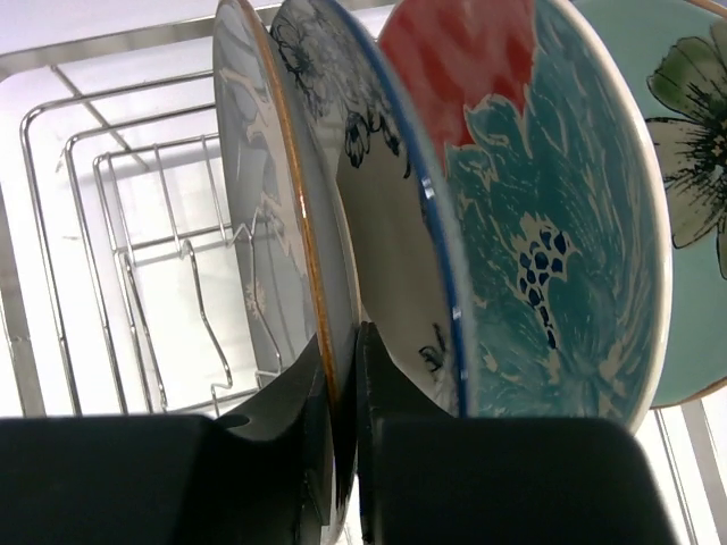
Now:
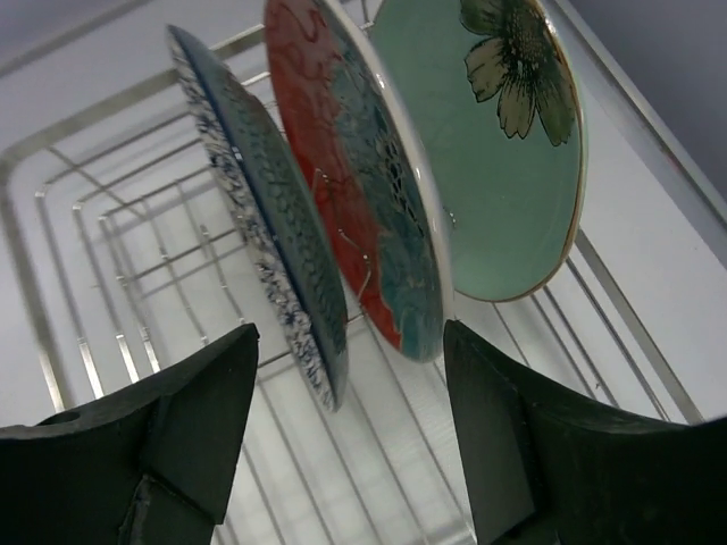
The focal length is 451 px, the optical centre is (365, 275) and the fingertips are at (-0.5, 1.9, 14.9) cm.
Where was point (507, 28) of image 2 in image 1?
[722, 123]
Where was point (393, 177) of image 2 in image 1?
[535, 265]
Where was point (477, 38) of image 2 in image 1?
[664, 111]
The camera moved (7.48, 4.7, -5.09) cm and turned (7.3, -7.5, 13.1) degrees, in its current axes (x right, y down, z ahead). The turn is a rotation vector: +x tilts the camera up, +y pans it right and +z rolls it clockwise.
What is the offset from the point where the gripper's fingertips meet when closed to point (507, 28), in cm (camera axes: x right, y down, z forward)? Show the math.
In image 1: (722, 123)
Lens distortion: small
Corrected for the turn = (722, 123) rotated by (-7.3, 7.5, -13.1) degrees = (765, 83)
Disparity in x = 765 − 507 = 258 px
Pixels from centre = 765 − 365 = 400 px
Depth = (focal length × move right − pixels from centre × move ahead) / disparity = (451 × 7.48 − 400 × (-5.09)) / 258 = (3373.48 − (-2036)) / 258 = 5409.48 / 258 = 21.0 cm
Right of the camera ≈ 6.7 cm
Down from the camera ≈ -11.7 cm
From the fingertips = (right, down, depth) − fingertips = (6.7, -11.7, 21.0) − (-0.5, 1.9, 14.9) = (7.2, -13.6, 6.1) cm
Is that point where the fingertips would close? no
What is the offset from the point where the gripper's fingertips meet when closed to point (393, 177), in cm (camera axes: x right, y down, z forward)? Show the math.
In image 1: (535, 265)
Lens distortion: small
Corrected for the turn = (535, 265) rotated by (-7.3, 7.5, -13.1) degrees = (605, 276)
Disparity in x = 605 − 393 = 212 px
Pixels from centre = 605 − 365 = 240 px
Depth = (focal length × move right − pixels from centre × move ahead) / disparity = (451 × 7.48 − 240 × (-5.09)) / 212 = (3373.48 − (-1221.6)) / 212 = 4595.08 / 212 = 21.7 cm
Right of the camera = (x − centre x) × depth / focal length = (393 − 365) × 21.7 / 451 = 1.3 cm
Down from the camera = (y − centre y) × depth / focal length = (177 − 275) × 21.7 / 451 = -4.7 cm
From the fingertips = (right, down, depth) − fingertips = (1.3, -4.7, 21.7) − (-0.5, 1.9, 14.9) = (1.8, -6.6, 6.8) cm
Is that point where the fingertips would close? no
